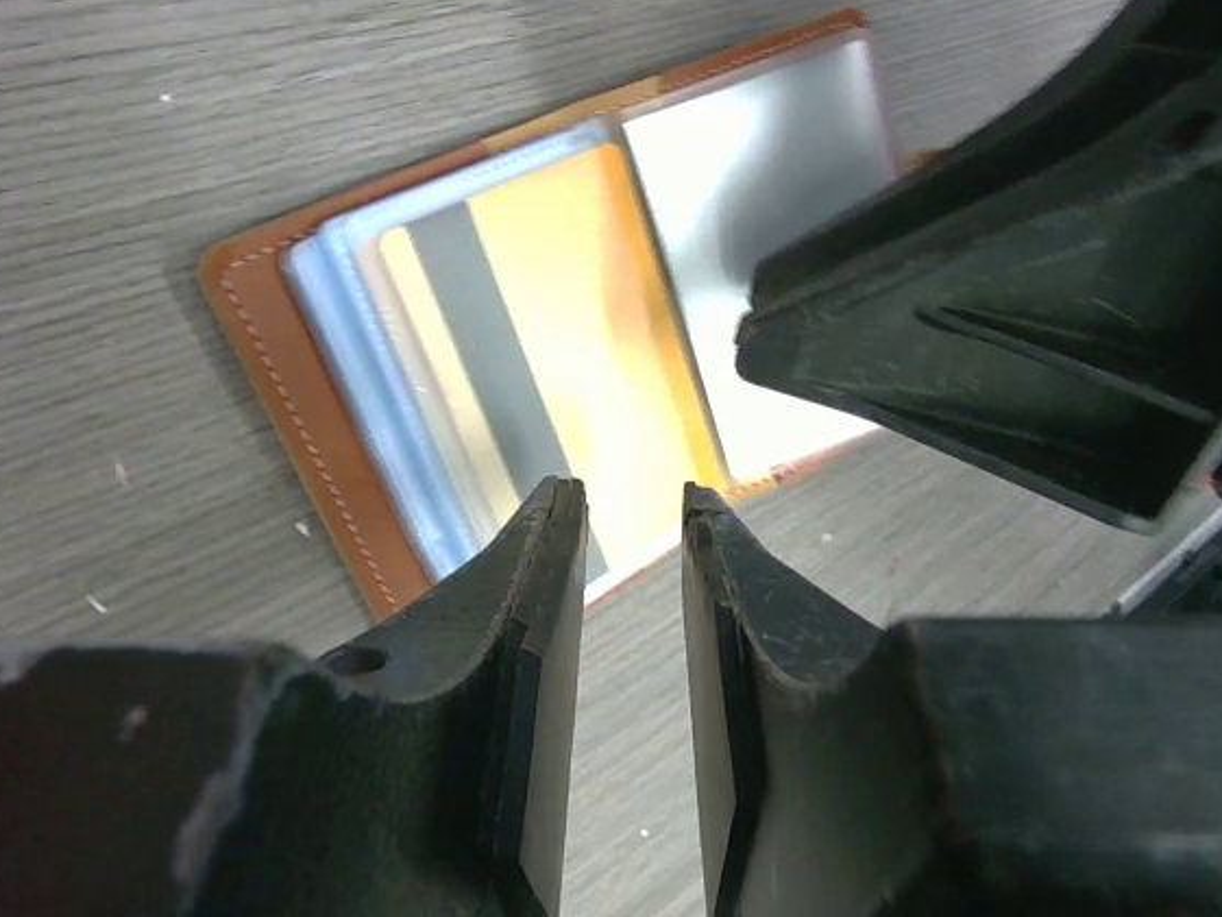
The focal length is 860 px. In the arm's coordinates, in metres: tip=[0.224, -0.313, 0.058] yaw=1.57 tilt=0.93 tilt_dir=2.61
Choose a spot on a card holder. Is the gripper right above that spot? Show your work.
Card holder: pixel (242, 275)
Spot straight below the gripper: (534, 470)
Offset right in the image ≈ -0.054 m
Offset up in the image ≈ 0.039 m
Image right, in the arm's axes = (cos(yaw), sin(yaw)) = (cos(1.57), sin(1.57)) = (0.001, 1.000)
Image up, in the arm's axes = (-sin(yaw), cos(yaw)) = (-1.000, 0.001)
Move = offset right × image right + offset up × image up = -0.054 × (0.001, 1.000) + 0.039 × (-1.000, 0.001) = (-0.039, -0.054) m
Goal = tip + move = (0.224, -0.313) + (-0.039, -0.054) = (0.185, -0.367) m
Distance to move = √((-0.039)² + (-0.054)²) = 0.067 m
Lined up (within 0.02 m)? 0.067 ≥ 0.02, so no
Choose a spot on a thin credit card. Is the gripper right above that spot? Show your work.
Thin credit card: pixel (543, 338)
Spot straight below the gripper: (534, 470)
Offset right in the image ≈ 0.001 m
Offset up in the image ≈ 0.027 m
Image right, in the arm's axes = (cos(yaw), sin(yaw)) = (cos(1.57), sin(1.57)) = (0.001, 1.000)
Image up, in the arm's axes = (-sin(yaw), cos(yaw)) = (-1.000, 0.001)
Move = offset right × image right + offset up × image up = 0.001 × (0.001, 1.000) + 0.027 × (-1.000, 0.001) = (-0.027, 0.001) m
Goal = tip + move = (0.224, -0.313) + (-0.027, 0.001) = (0.197, -0.312) m
Distance to move = √((-0.027)² + 0.001²) = 0.027 m
Lined up (within 0.02 m)? 0.027 ≥ 0.02, so no
